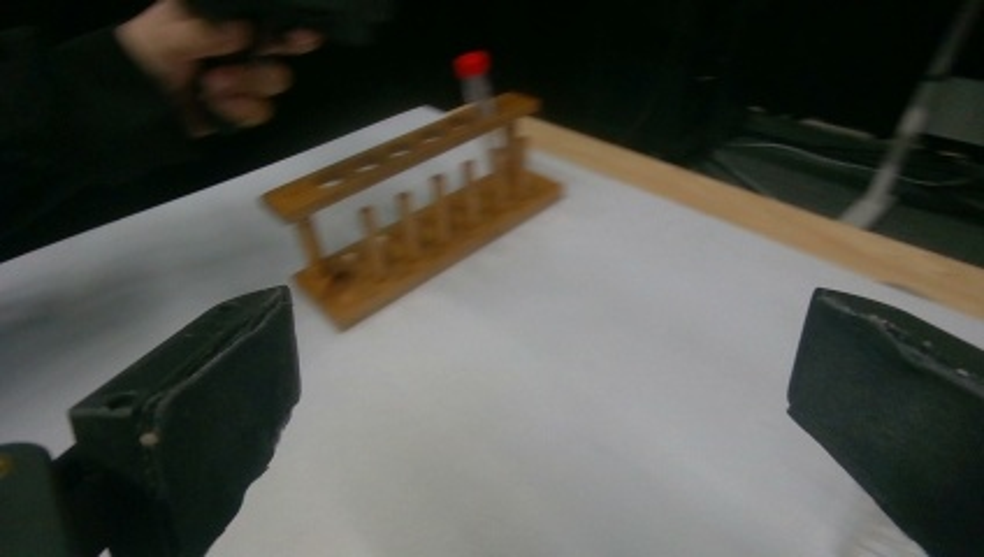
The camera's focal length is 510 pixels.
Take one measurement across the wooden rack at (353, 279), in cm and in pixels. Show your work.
True span: about 19.1 cm
Edge pixels: (309, 258), (522, 166)
Span in the image = sqrt((522 - 309)^2 + (258 - 166)^2) = 232 px
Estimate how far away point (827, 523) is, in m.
0.234
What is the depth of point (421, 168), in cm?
53.3
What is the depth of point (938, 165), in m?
1.623
